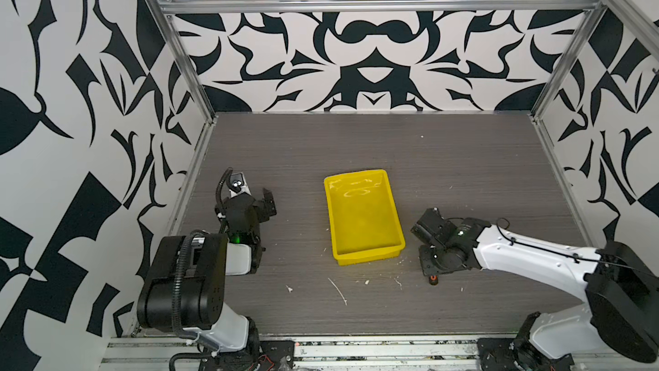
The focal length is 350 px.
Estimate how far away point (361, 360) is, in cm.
76.2
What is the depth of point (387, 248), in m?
0.85
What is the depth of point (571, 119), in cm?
109.3
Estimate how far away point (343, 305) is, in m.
0.83
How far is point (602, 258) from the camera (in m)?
0.47
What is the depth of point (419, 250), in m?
0.78
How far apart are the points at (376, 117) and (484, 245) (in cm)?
74.1
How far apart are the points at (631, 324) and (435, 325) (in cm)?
45.7
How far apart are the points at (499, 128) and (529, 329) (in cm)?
74.0
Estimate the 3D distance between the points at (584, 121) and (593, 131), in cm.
5.3
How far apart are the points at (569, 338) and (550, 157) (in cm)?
74.1
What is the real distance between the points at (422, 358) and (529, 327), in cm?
24.3
